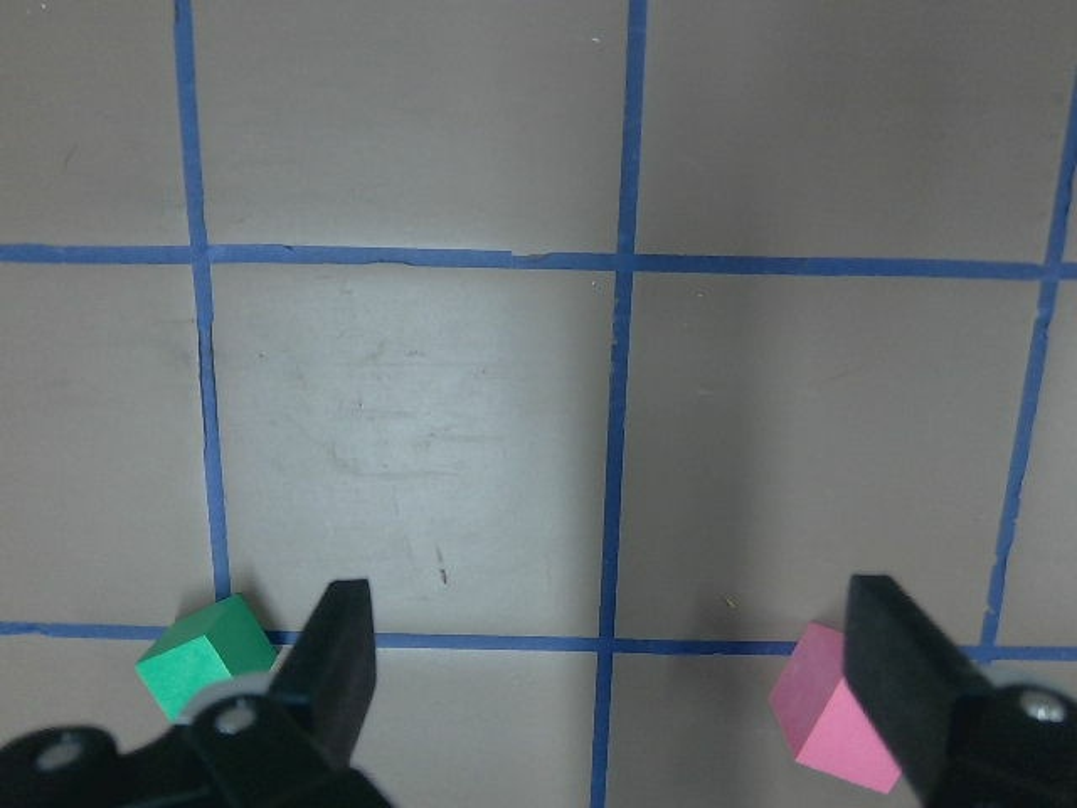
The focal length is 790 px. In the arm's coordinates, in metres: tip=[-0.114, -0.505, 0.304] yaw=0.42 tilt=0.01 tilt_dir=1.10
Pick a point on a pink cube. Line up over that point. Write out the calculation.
Pink cube: at (823, 716)
Where the gripper would land: (578, 365)
Offset right in the picture: about 0.135 m
Offset up in the picture: about -0.191 m
Picture right, in the arm's axes = (cos(yaw), sin(yaw)) = (cos(0.42), sin(0.42)) = (0.913, 0.408)
Picture up, in the arm's axes = (-sin(yaw), cos(yaw)) = (-0.408, 0.913)
Move = offset right * picture right + offset up * picture up = 0.135 * (0.913, 0.408) + (-0.191) * (-0.408, 0.913) = (0.201, -0.119) m
Goal = tip + move = (-0.114, -0.505) + (0.201, -0.119) = (0.087, -0.624) m
Length of the move = sqrt(0.201^2 + (-0.119)^2) = 0.234 m
Lined up to begin with (within 0.02 m)? 0.234 >= 0.02, so no
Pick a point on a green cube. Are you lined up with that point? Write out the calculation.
Green cube: at (206, 655)
Where the gripper would land: (578, 365)
Offset right in the picture: about -0.213 m
Offset up in the picture: about -0.158 m
Picture right, in the arm's axes = (cos(yaw), sin(yaw)) = (cos(0.42), sin(0.42)) = (0.913, 0.408)
Picture up, in the arm's axes = (-sin(yaw), cos(yaw)) = (-0.408, 0.913)
Move = offset right * picture right + offset up * picture up = -0.213 * (0.913, 0.408) + (-0.158) * (-0.408, 0.913) = (-0.130, -0.231) m
Goal = tip + move = (-0.114, -0.505) + (-0.130, -0.231) = (-0.244, -0.736) m
Length of the move = sqrt((-0.130)^2 + (-0.231)^2) = 0.265 m
Lined up (within 0.02 m)? 0.265 >= 0.02, so no
